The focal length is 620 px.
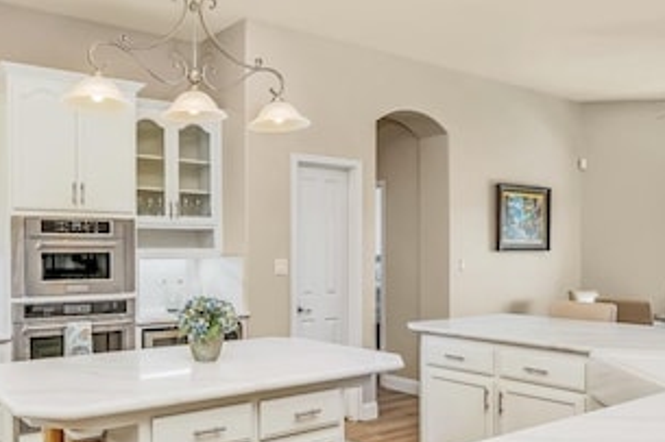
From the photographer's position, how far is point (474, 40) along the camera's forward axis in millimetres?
5311

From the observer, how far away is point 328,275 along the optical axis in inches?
200

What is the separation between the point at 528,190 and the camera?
6.85 m

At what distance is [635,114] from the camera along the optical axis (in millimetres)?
7657

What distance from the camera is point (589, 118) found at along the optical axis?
773 cm

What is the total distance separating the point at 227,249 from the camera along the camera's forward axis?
14.6ft

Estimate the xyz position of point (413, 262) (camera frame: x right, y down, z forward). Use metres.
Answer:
(0.75, 0.44, 6.36)

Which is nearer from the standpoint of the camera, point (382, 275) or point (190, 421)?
point (190, 421)

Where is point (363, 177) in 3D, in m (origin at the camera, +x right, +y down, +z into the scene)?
(0.21, -0.33, 5.16)

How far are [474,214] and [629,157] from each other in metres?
2.41

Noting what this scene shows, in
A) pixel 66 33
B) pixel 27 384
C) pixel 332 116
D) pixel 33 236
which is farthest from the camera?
pixel 332 116

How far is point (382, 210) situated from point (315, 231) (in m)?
1.86

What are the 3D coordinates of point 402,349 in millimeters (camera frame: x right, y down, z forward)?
(669, 1326, 6380)

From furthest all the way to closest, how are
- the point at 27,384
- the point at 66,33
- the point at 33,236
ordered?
1. the point at 66,33
2. the point at 33,236
3. the point at 27,384

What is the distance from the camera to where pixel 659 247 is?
7.50m

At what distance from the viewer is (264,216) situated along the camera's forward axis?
14.7ft

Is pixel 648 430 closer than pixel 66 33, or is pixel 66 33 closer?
pixel 648 430

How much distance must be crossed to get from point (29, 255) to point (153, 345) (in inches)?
38.3

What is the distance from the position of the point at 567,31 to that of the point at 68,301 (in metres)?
4.19

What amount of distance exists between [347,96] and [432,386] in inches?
99.3

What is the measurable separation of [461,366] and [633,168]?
5.05 metres

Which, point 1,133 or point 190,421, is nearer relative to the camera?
point 190,421

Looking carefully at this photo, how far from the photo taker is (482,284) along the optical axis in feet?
20.8
